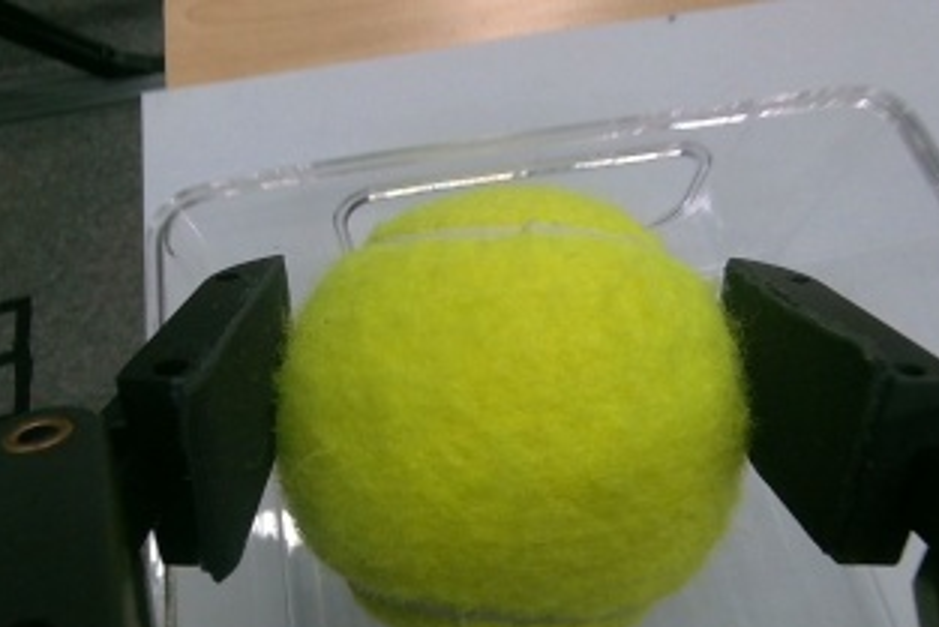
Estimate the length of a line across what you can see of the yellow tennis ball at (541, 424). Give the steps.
Actual size: about 6.8 cm
Endpoints: (280, 424), (745, 424)
Size in the image = 745 - 280 = 465 px
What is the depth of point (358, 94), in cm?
23.8
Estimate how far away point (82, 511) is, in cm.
6.2
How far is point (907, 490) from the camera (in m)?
0.08
